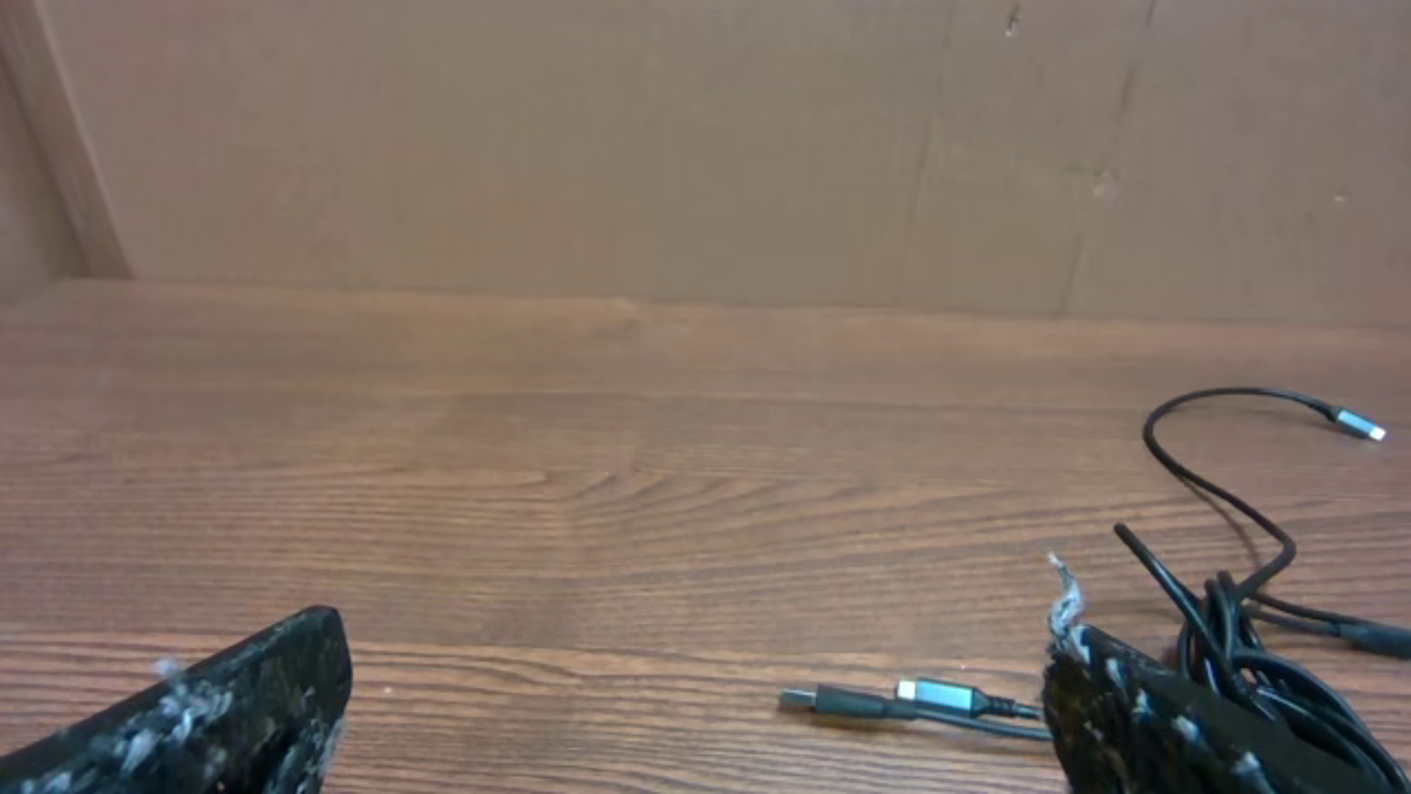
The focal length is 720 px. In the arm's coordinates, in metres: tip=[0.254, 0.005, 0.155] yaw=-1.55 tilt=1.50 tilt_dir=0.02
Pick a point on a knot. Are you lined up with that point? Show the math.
Knot: pixel (1235, 640)
Where the gripper would land if lowered straight down: below the image
Gap right in the image ~ 0.200 m
Gap up in the image ~ 0.117 m
Image right, in the arm's axes = (cos(yaw), sin(yaw)) = (cos(-1.55), sin(-1.55)) = (0.021, -1.000)
Image up, in the arm's axes = (-sin(yaw), cos(yaw)) = (1.000, 0.021)
Move = gap right * image right + gap up * image up = 0.200 * (0.021, -1.000) + 0.117 * (1.000, 0.021) = (0.121, -0.198) m
Target = tip + move = (0.254, 0.005) + (0.121, -0.198) = (0.375, -0.193) m
Length of the move = sqrt(0.121**2 + (-0.198)**2) = 0.232 m
Lined up (within 0.02 m)? 0.232 >= 0.02, so no
